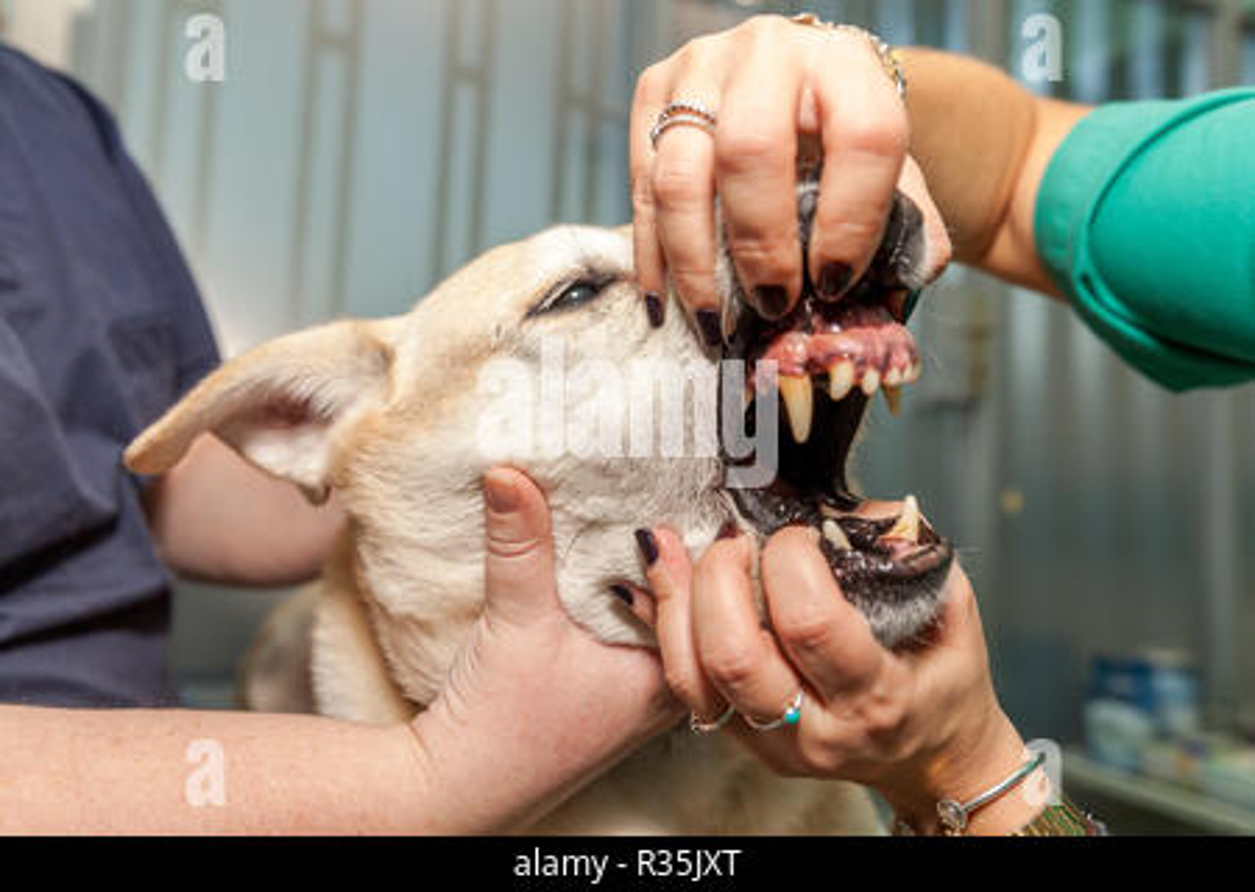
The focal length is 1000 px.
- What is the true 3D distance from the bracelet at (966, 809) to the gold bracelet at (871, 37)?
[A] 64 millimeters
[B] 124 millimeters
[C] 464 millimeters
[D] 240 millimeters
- D
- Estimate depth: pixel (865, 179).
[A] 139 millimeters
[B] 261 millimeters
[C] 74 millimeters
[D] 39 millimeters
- B
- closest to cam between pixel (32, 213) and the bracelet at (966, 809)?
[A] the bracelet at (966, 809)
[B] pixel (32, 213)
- A
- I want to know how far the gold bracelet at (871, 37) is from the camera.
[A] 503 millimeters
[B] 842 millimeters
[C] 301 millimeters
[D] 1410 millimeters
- C
